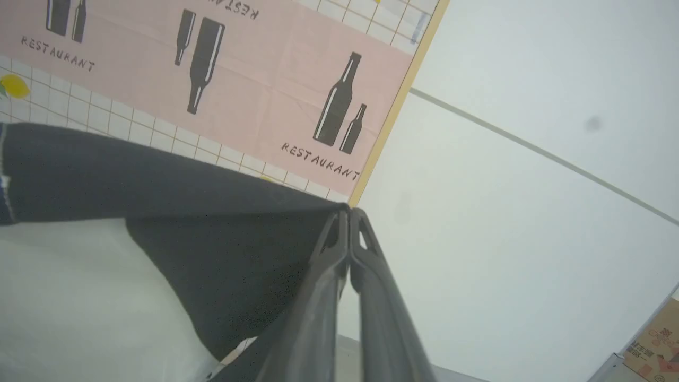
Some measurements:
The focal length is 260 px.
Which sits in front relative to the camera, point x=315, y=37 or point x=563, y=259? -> point x=315, y=37
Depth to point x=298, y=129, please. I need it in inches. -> 19.5
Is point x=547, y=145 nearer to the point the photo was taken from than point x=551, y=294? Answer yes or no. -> Yes.
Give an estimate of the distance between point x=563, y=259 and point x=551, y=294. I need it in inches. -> 4.7
